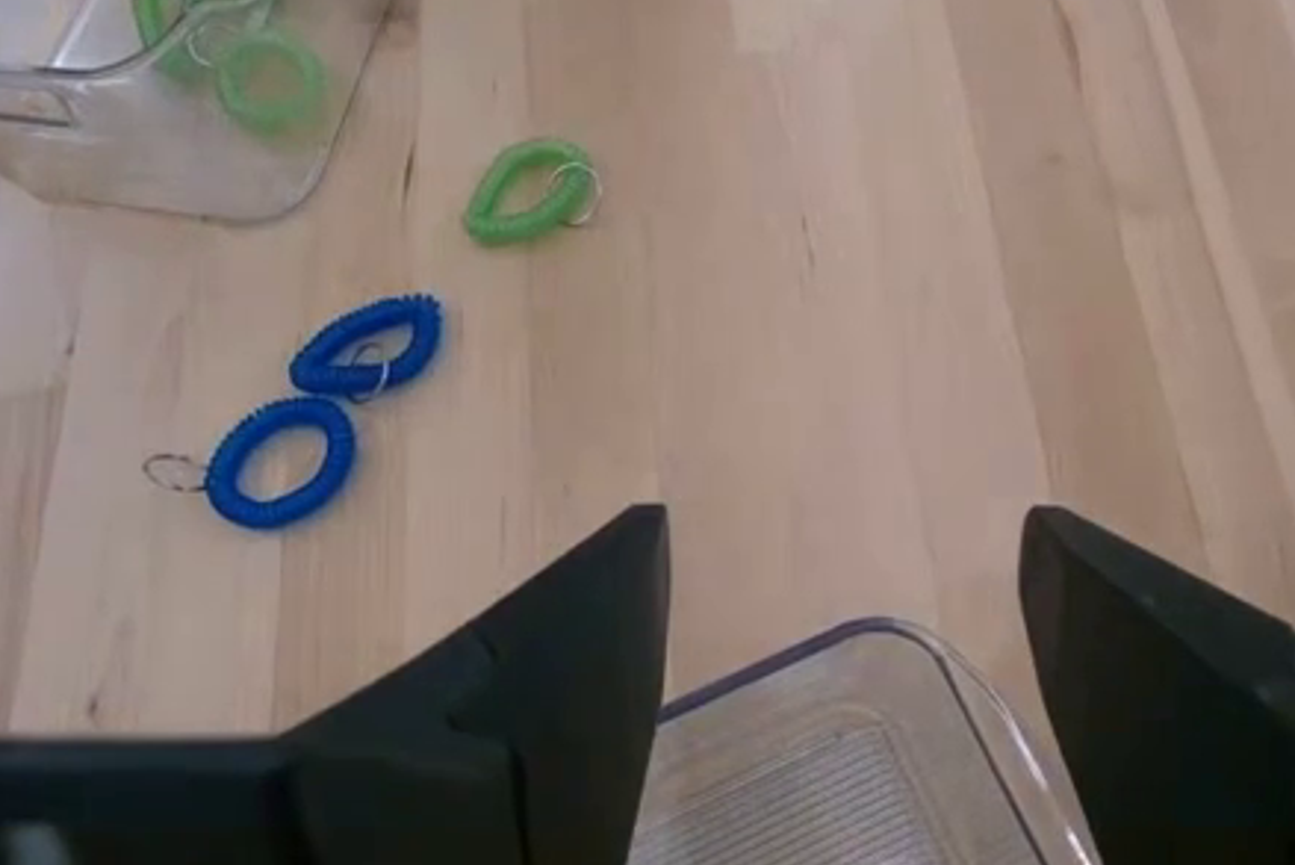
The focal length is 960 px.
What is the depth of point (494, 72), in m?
0.42
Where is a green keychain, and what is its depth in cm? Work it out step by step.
Position in the image: (570, 196)
Edges: (467, 212), (592, 168)
Size in pixels = √((592 - 467)² + (212 - 168)²) = 133 px
Actual size ≈ 5.4 cm
Distance from the camera = focal length × actual size / size in pixels = 960 × 5.4 / 133 = 39.0 cm
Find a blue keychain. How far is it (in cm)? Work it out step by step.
Position in the image: (328, 379)
Edges: (211, 502), (441, 332)
Size in pixels = √((441 - 211)² + (502 - 332)²) = 286 px
Actual size ≈ 10.4 cm
Distance from the camera = focal length × actual size / size in pixels = 960 × 10.4 / 286 = 34.9 cm
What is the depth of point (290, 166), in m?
0.41
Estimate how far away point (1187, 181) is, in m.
0.38
